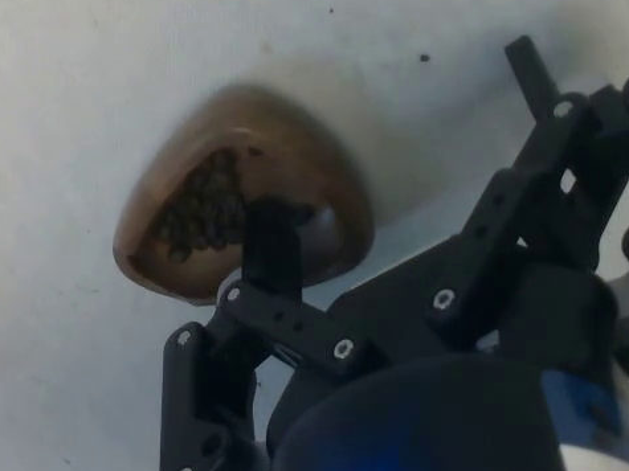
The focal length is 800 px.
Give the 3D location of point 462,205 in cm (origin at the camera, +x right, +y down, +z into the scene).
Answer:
(5.3, -1.1, 28.9)

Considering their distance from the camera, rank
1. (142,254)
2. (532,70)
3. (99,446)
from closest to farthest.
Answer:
(532,70) < (142,254) < (99,446)

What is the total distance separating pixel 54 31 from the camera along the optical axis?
0.25 metres

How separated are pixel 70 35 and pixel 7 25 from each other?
0.02 metres

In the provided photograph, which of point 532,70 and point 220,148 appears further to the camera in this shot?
point 220,148

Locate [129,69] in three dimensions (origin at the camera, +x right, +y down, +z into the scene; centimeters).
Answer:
(-5.9, -5.3, 25.8)

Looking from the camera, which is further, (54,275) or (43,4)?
(54,275)

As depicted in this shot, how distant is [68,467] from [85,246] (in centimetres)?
17.0

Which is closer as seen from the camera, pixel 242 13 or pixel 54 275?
pixel 242 13

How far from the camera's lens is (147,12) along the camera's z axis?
0.24 m

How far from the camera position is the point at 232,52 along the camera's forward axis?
0.826 ft

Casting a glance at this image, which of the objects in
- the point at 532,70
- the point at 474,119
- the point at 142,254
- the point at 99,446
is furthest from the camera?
the point at 99,446

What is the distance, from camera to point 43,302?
0.34 m

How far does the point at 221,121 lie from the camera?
248 mm

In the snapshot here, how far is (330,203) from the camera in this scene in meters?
0.27

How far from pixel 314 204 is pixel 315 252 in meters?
0.02

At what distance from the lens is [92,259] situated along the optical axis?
0.32 meters

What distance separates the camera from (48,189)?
0.964 ft

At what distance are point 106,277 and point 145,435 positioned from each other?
0.374 feet

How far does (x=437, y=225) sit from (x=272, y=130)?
0.273ft

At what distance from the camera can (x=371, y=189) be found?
0.29 metres

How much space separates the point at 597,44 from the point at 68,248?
0.666 feet

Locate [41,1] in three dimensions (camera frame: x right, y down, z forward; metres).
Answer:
(-0.082, -0.070, 0.244)
